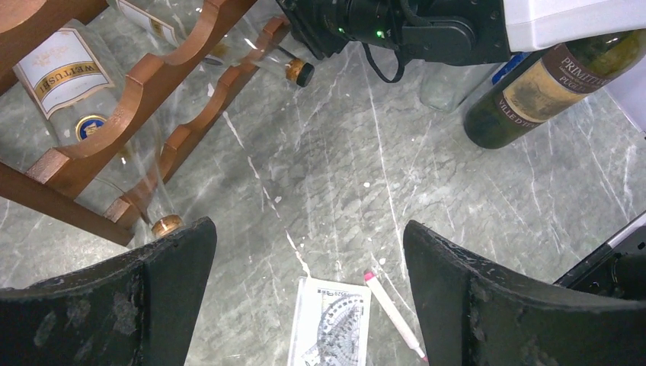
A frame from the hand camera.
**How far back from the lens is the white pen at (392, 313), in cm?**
Roughly 36.4 cm.

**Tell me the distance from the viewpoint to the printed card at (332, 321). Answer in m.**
Roughly 0.351 m.

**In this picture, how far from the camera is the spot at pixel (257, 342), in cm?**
Roughly 33.3 cm.

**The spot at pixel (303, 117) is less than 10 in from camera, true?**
Nope.

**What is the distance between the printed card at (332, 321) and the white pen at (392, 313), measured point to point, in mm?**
Roughly 68 mm.

